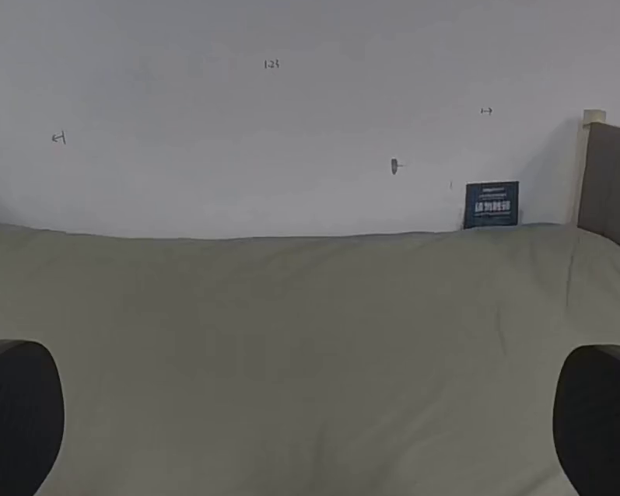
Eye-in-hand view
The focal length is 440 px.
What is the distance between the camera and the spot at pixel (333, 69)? 1082 mm.
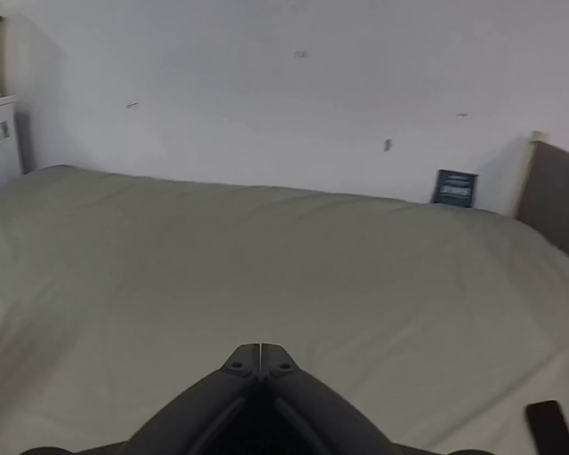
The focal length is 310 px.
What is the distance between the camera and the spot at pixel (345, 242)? 749 mm.
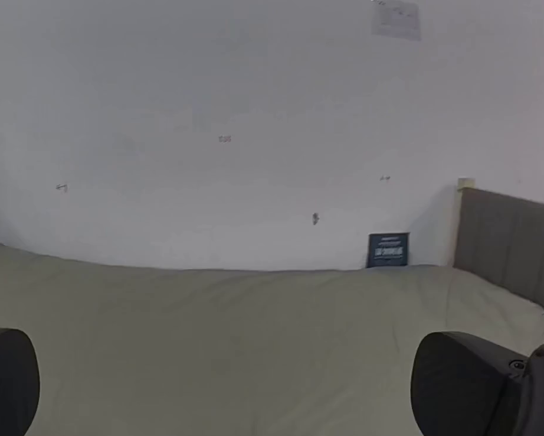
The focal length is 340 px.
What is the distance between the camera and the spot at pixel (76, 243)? 1158 mm.
